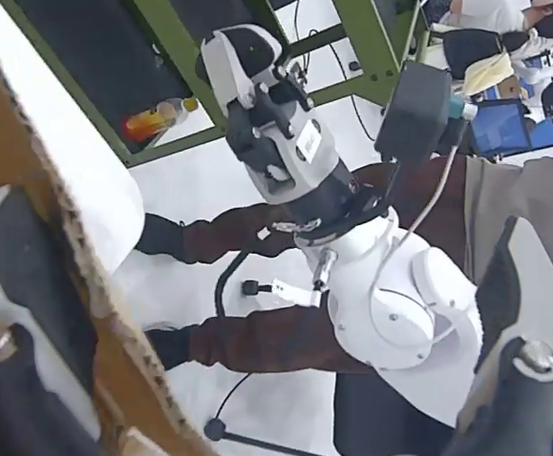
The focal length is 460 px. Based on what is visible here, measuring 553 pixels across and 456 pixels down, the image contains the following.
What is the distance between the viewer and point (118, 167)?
44.6 centimetres

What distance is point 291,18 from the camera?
2.196m

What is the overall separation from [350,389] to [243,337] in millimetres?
374

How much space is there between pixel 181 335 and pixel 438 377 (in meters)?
0.919

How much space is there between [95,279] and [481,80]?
2806mm

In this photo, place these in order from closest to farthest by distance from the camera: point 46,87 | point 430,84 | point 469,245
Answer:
point 430,84 → point 46,87 → point 469,245

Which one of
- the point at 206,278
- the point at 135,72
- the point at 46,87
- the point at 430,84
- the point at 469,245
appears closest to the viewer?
the point at 430,84

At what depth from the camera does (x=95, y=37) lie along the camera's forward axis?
3.344ft

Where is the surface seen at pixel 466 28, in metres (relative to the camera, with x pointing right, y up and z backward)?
(0.989, 1.038, -2.284)

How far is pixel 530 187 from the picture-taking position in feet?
2.377

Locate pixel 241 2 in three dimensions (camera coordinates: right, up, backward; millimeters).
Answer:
(-83, 530, -1036)

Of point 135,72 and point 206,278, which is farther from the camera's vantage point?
point 206,278

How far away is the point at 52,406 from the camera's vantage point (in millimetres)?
74

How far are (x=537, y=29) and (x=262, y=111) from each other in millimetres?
2569

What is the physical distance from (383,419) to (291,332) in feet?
1.440

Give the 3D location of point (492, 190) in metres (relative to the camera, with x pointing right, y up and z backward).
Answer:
(0.352, 0.061, -0.738)

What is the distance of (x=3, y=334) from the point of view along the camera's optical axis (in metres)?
0.079

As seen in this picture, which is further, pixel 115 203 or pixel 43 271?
pixel 115 203

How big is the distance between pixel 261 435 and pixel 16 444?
160.4 cm

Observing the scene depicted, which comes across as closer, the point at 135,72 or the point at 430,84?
the point at 430,84

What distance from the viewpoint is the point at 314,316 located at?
3.196 ft

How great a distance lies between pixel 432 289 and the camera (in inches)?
13.81

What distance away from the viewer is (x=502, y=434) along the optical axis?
71 mm
